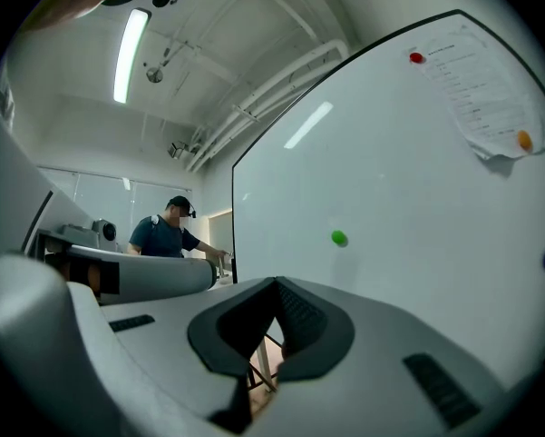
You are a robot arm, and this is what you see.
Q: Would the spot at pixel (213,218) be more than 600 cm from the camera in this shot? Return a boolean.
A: false
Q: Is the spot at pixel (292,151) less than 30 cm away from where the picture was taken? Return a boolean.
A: false
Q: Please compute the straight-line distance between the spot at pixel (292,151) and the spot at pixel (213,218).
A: Around 267.2 cm.
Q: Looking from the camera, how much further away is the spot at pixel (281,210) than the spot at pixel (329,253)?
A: The spot at pixel (281,210) sits 14.0 cm further back.
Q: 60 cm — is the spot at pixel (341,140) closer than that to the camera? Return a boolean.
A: true
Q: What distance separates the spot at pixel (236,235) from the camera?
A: The camera is 73.1 cm from the spot at pixel (236,235).
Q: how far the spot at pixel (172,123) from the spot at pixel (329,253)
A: Just about 390.3 cm.
